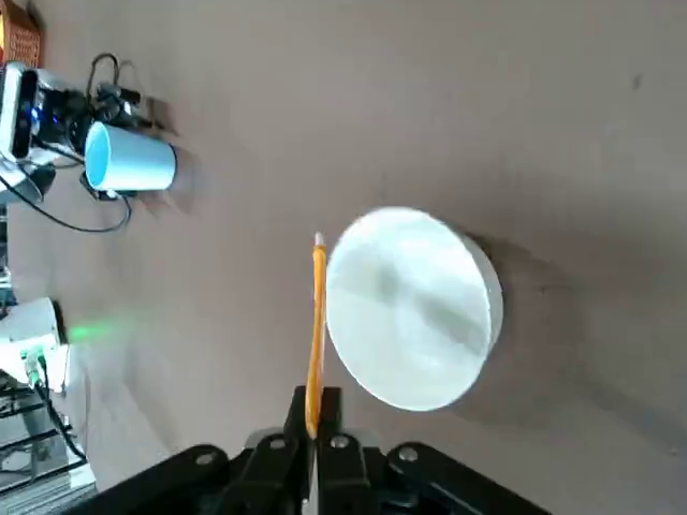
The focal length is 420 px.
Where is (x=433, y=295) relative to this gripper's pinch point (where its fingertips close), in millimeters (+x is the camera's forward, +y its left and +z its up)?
(117, -66, 31)

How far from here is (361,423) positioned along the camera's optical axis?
0.333m

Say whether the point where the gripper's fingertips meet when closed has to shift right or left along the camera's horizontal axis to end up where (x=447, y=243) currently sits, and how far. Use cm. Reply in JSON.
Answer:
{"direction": "right", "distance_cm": 7.1}

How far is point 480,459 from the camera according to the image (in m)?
0.265

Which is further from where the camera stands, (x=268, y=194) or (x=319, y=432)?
(x=268, y=194)

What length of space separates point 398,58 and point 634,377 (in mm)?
239

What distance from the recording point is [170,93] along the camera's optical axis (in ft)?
1.694

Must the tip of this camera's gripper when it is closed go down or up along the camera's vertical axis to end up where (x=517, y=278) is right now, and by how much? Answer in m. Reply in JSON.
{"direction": "up", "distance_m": 0.043}

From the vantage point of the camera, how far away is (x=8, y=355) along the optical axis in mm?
907

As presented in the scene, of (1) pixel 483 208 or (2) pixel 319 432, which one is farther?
(1) pixel 483 208

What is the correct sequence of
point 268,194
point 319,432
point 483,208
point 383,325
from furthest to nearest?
point 268,194, point 383,325, point 483,208, point 319,432

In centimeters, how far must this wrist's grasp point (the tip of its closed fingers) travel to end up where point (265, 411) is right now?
29.4

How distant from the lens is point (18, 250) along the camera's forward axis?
4.180 feet

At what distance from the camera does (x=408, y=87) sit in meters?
0.283

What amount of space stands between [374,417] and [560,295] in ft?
0.565

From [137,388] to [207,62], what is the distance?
504 millimetres

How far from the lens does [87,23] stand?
70.5cm

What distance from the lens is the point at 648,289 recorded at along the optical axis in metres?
0.199

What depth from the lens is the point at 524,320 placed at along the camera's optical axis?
0.787ft

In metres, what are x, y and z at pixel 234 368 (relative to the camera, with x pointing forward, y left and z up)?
(0.457, 0.121, -0.120)

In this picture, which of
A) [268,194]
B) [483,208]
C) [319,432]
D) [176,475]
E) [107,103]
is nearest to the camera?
[176,475]

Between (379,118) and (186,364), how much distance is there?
0.406 metres

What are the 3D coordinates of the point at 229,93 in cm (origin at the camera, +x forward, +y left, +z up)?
(42.8, 12.0, 17.1)

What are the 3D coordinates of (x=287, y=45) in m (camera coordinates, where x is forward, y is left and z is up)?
(0.363, 0.051, 0.188)

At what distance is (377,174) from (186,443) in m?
0.459

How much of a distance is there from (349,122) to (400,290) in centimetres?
13.6

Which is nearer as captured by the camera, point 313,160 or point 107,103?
point 313,160
